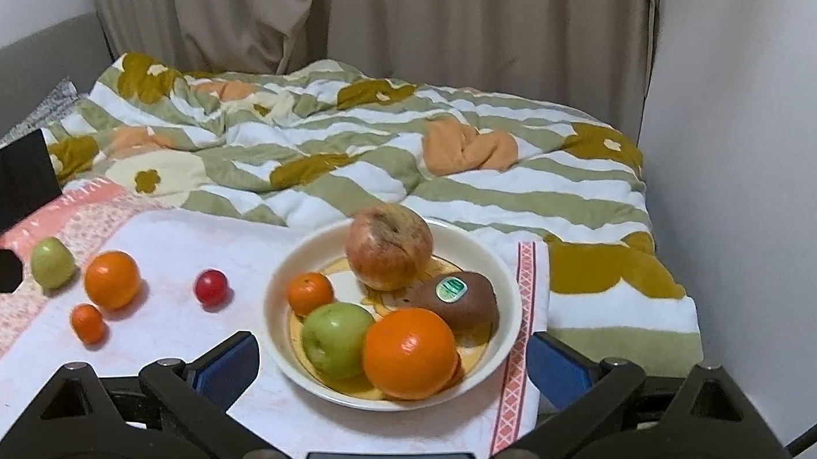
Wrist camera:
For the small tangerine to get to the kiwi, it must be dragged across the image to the right.
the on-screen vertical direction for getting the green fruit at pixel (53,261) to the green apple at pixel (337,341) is down
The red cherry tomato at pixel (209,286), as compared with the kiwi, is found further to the left in the image.
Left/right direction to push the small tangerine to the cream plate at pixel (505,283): right.
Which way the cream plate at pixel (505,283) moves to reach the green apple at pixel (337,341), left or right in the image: left.
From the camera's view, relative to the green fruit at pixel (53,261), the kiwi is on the right.
